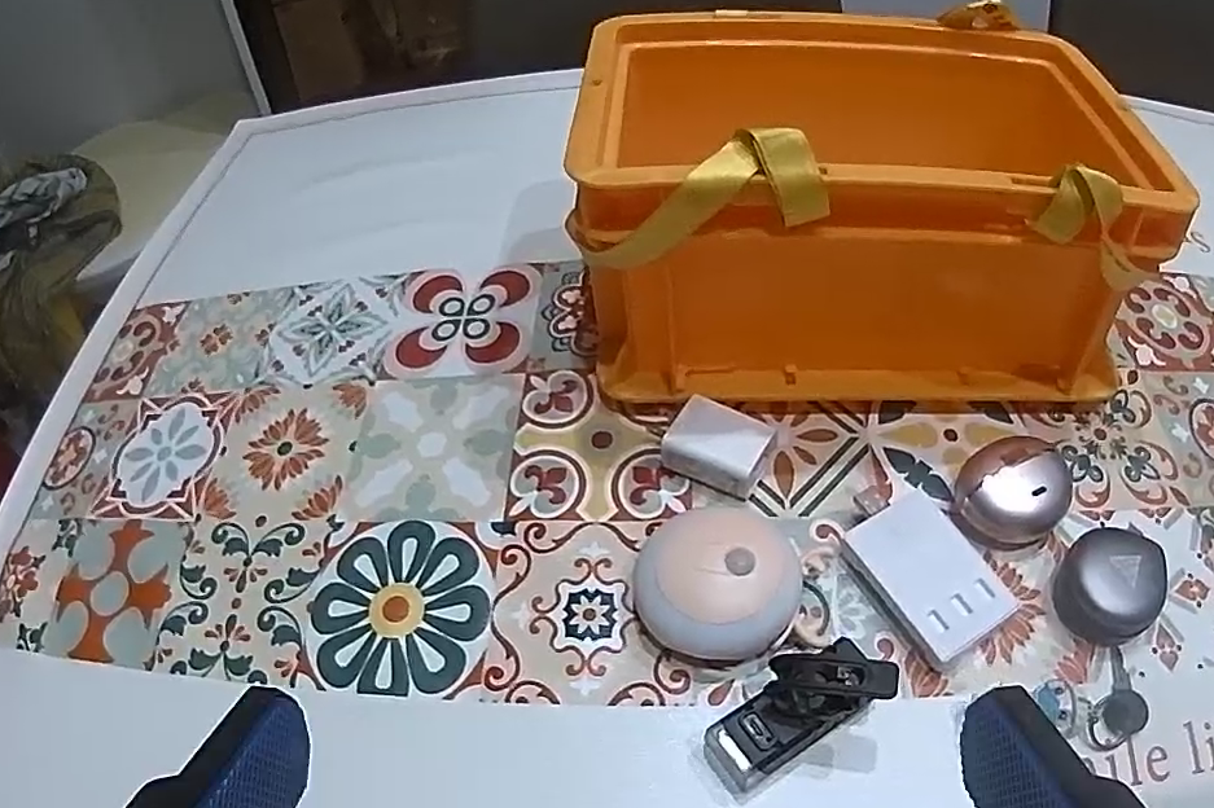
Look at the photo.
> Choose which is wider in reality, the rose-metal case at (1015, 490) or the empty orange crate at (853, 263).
the empty orange crate
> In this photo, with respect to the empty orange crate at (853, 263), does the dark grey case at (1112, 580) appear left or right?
right
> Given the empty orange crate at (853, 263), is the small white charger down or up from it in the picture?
down
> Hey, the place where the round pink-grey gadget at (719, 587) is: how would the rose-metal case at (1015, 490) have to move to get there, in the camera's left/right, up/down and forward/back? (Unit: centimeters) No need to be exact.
left by 14 centimetres, down by 4 centimetres and back by 2 centimetres
